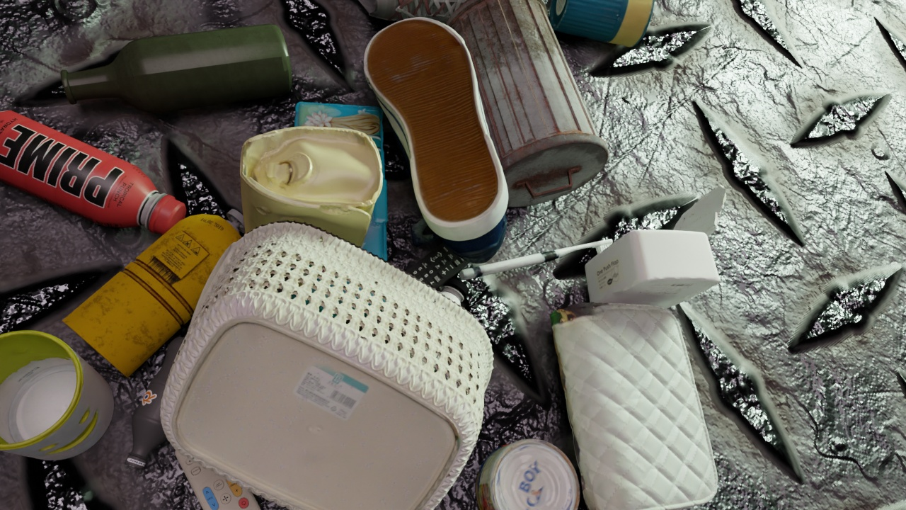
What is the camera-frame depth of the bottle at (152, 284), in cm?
56.7
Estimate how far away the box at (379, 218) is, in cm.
64.9
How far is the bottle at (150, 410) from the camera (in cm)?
54.5
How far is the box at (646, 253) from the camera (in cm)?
67.5
